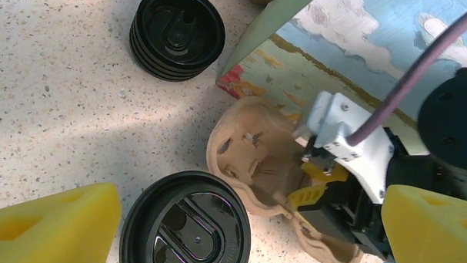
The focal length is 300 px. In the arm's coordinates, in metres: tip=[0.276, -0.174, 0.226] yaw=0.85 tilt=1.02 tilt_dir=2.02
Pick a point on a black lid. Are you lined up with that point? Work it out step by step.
Black lid: pixel (185, 232)
Spot straight below the gripper: (151, 211)
Offset right in the image ≈ 0.023 m
Offset up in the image ≈ -0.011 m
Image right, in the arm's axes = (cos(yaw), sin(yaw)) = (cos(0.85), sin(0.85)) = (0.660, 0.751)
Image up, in the arm's axes = (-sin(yaw), cos(yaw)) = (-0.751, 0.660)
Move = offset right * image right + offset up * image up = 0.023 * (0.660, 0.751) + (-0.011) * (-0.751, 0.660) = (0.023, 0.010) m
New position = tip + move = (0.276, -0.174) + (0.023, 0.010) = (0.299, -0.164) m
Distance to move = sqrt(0.023^2 + 0.010^2) = 0.025 m
Lined up (within 0.02 m)? 0.025 >= 0.02, so no
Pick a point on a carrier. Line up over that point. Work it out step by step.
Carrier: pixel (254, 151)
Spot straight below the gripper: (151, 211)
Offset right in the image ≈ 0.134 m
Offset up in the image ≈ 0.073 m
Image right, in the arm's axes = (cos(yaw), sin(yaw)) = (cos(0.85), sin(0.85)) = (0.660, 0.751)
Image up, in the arm's axes = (-sin(yaw), cos(yaw)) = (-0.751, 0.660)
Move = offset right * image right + offset up * image up = 0.134 * (0.660, 0.751) + 0.073 * (-0.751, 0.660) = (0.034, 0.149) m
New position = tip + move = (0.276, -0.174) + (0.034, 0.149) = (0.310, -0.025) m
Distance to move = sqrt(0.034^2 + 0.149^2) = 0.153 m
Lined up already (within 0.02 m)? 0.153 >= 0.02, so no
